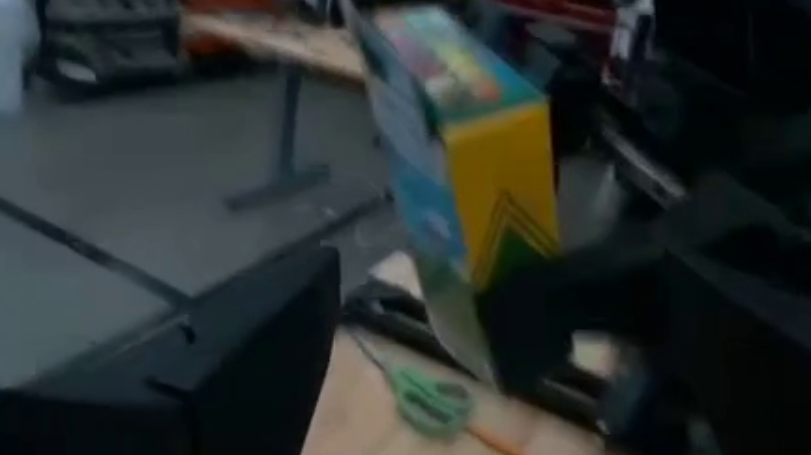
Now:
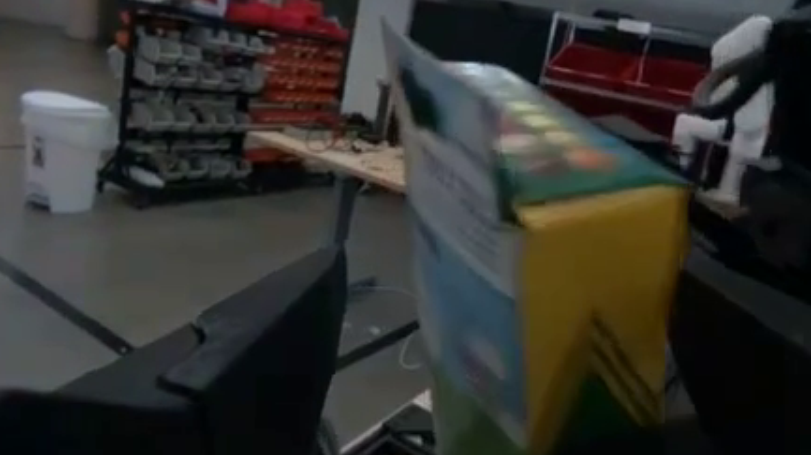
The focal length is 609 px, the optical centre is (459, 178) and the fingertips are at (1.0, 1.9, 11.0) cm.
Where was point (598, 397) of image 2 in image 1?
[515, 245]
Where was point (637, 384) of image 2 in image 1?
[540, 233]
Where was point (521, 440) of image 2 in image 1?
[467, 277]
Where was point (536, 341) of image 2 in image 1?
[467, 215]
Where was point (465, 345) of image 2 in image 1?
[424, 219]
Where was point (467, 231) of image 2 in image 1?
[412, 146]
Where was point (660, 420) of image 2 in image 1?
[558, 253]
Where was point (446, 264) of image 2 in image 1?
[404, 169]
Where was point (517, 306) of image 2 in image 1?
[451, 194]
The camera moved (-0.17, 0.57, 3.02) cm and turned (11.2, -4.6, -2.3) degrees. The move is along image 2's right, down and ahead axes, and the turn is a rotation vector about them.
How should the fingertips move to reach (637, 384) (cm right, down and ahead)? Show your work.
In image 1: (540, 233)
Lens distortion: small
Without the rotation = (540, 233) rotated by (-11.2, 4.6, 2.3) degrees = (590, 363)
Disparity in x = 590 − 637 = -47 px
Pixels from centre = 590 − 459 = 131 px
Depth = (focal length × move right − pixels from centre × move ahead) / disparity = (609 × (-0.17) − 131 × 3.02) / (-47) = (-103.53 − 395.62) / (-47) = -499.15 / (-47) = 10.6 cm
Right of the camera = (x − centre x) × depth / focal length = (637 − 459) × 10.6 / 609 = 3.1 cm
Down from the camera = (y − centre y) × depth / focal length = (384 − 178) × 10.6 / 609 = 3.6 cm
Offset = (right, down, depth) − fingertips = (3.1, 3.6, 10.6) − (1.0, 1.9, 11.0) = (2.1, 1.7, -0.4) cm
If I closed now, would that point be between the fingertips? maybe
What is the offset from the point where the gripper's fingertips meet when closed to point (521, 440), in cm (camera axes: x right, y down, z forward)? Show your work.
In image 1: (467, 277)
Lens distortion: small
Without the rotation = (467, 277) rotated by (-11.2, 4.6, 2.3) degrees = (511, 407)
Disparity in y = 407 − 440 = -33 px
Pixels from centre = 407 − 178 = 229 px
Depth = (focal length × move down − pixels from centre × move ahead) / disparity = (609 × 0.57 − 229 × 3.02) / (-33) = (347.13 − 691.58) / (-33) = -344.45 / (-33) = 10.4 cm
Right of the camera = (x − centre x) × depth / focal length = (521 − 459) × 10.4 / 609 = 1.1 cm
Down from the camera = (y − centre y) × depth / focal length = (440 − 178) × 10.4 / 609 = 4.5 cm
Offset = (right, down, depth) − fingertips = (1.1, 4.5, 10.4) − (1.0, 1.9, 11.0) = (0.1, 2.6, -0.6) cm
If I closed now, would that point be between the fingertips? no
